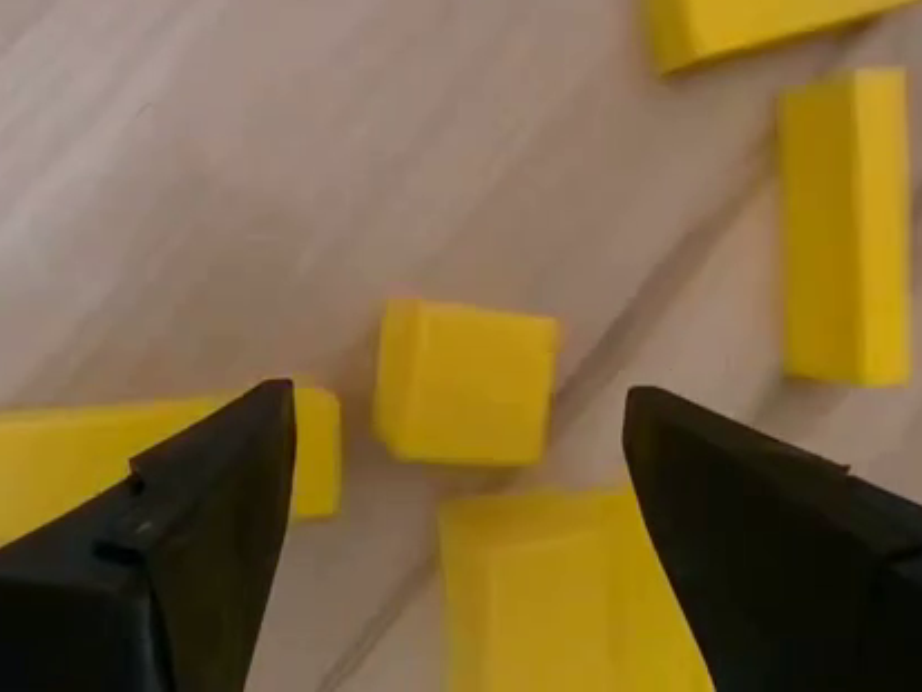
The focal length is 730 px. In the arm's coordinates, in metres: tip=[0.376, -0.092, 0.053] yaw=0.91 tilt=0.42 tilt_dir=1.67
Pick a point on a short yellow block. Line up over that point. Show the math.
Short yellow block: pixel (465, 380)
Where the gripper would land: (398, 388)
Error right in the image ≈ 0.013 m
Error up in the image ≈ 0.001 m
Image right, in the arm's axes = (cos(yaw), sin(yaw)) = (cos(0.91), sin(0.91)) = (0.614, 0.790)
Image up, in the arm's axes = (-sin(yaw), cos(yaw)) = (-0.790, 0.614)
Move = error right × image right + error up × image up = 0.013 × (0.614, 0.790) + 0.001 × (-0.790, 0.614) = (0.007, 0.011) m
Target = tip + move = (0.376, -0.092) + (0.007, 0.011) = (0.383, -0.081) m
Length of the move = √(0.007² + 0.011²) = 0.013 m
Lined up before moving (within 0.02 m)? 0.013 < 0.02, so yes
